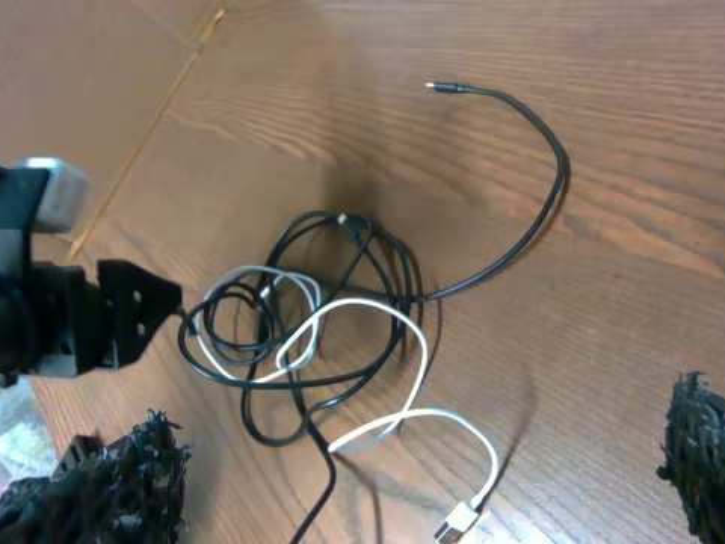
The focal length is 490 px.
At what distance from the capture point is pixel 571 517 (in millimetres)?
244

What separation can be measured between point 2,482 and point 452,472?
941mm

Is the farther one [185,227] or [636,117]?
[185,227]

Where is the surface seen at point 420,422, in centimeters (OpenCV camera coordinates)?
(3.9, 9.9, 32.0)

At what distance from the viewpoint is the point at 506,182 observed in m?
0.347

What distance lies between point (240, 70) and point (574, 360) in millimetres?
628

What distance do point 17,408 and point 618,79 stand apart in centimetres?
99.9

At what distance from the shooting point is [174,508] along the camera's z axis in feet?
0.327

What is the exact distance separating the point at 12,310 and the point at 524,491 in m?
0.299

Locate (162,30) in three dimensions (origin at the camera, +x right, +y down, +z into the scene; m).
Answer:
(-0.318, -0.385, 0.806)

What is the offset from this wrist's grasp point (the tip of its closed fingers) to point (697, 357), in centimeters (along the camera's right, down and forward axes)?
(16.1, 0.9, 13.8)

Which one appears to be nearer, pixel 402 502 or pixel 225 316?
pixel 402 502

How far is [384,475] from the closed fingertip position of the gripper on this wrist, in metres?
0.250

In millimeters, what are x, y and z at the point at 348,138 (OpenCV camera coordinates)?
(-13, -133, 489)

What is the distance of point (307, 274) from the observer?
45.0cm

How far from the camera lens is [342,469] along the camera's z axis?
0.347 metres

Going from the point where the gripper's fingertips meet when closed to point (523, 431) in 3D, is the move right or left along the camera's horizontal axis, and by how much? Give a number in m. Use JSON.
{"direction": "right", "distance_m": 0.085}

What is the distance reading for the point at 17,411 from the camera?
0.871 meters

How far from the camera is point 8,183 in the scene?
0.986ft

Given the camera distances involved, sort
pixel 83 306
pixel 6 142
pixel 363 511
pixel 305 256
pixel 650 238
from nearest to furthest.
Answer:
1. pixel 650 238
2. pixel 83 306
3. pixel 363 511
4. pixel 305 256
5. pixel 6 142

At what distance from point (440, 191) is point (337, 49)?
281 millimetres

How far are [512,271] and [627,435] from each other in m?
0.120

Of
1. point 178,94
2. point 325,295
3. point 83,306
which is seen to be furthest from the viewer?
point 178,94

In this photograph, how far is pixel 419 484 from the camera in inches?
12.02

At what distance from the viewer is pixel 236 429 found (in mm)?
434

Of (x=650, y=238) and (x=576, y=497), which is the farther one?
(x=650, y=238)

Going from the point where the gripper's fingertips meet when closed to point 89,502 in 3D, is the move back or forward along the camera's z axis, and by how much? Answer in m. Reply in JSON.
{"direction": "back", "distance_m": 0.018}
